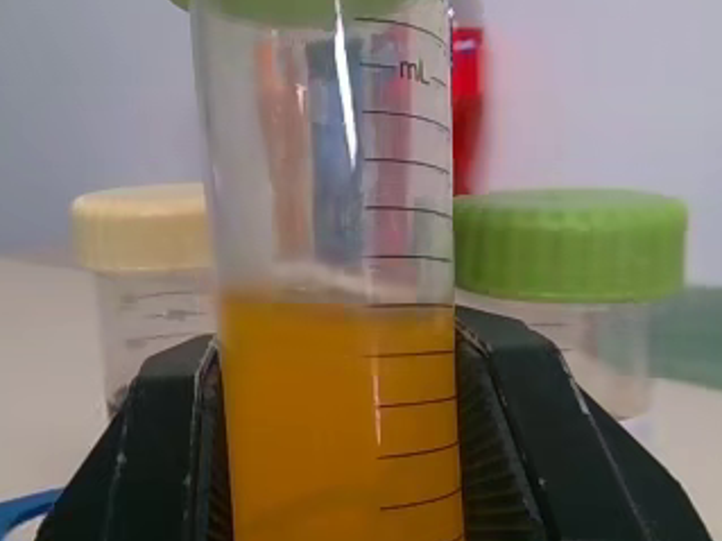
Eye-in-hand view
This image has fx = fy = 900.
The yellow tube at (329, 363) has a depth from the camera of 8.3 centimeters.
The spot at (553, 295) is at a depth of 10.7 centimeters.
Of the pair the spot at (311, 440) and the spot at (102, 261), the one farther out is the spot at (102, 261).
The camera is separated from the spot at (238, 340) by 8.6 centimeters.
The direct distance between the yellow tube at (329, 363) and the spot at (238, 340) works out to 1.0 centimeters.
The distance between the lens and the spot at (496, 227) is 10.8 centimeters.
